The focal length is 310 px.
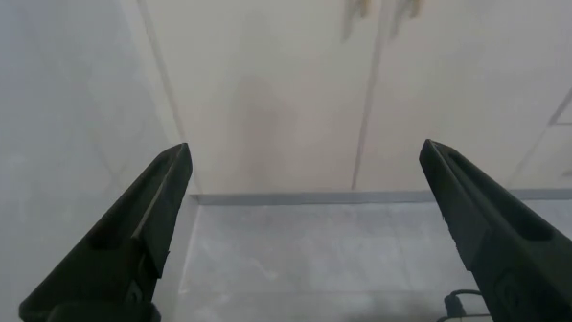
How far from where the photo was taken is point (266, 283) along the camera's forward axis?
2.477 ft

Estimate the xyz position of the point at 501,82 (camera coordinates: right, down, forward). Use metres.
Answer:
(0.424, -0.153, 0.618)

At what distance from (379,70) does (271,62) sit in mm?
201

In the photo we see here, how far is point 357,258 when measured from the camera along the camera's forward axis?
801 mm

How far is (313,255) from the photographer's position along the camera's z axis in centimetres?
80.9

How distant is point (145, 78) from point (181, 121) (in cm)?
10.9

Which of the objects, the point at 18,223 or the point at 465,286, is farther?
the point at 465,286

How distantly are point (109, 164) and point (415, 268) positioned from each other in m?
0.714

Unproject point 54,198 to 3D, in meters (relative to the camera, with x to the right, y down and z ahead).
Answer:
(-0.268, 0.044, 0.358)

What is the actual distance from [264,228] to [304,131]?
0.329 meters

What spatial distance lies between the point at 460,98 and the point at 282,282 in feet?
1.865

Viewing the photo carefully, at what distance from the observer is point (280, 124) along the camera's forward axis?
65.9cm

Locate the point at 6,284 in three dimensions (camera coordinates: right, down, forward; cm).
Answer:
(-26.7, 11.8, 29.5)

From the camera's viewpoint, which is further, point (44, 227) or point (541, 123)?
point (541, 123)

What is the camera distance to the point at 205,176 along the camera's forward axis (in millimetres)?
754

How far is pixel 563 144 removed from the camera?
73.5cm

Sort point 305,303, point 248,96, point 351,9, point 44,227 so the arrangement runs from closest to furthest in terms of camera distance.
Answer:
1. point 44,227
2. point 351,9
3. point 248,96
4. point 305,303

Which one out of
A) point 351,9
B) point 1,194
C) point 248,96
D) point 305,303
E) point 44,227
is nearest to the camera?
point 1,194

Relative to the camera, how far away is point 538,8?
1.725ft

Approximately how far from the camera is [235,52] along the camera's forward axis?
553mm

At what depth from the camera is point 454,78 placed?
1.982ft

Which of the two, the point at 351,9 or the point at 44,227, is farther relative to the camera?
the point at 351,9

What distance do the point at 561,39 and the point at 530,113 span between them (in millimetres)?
160
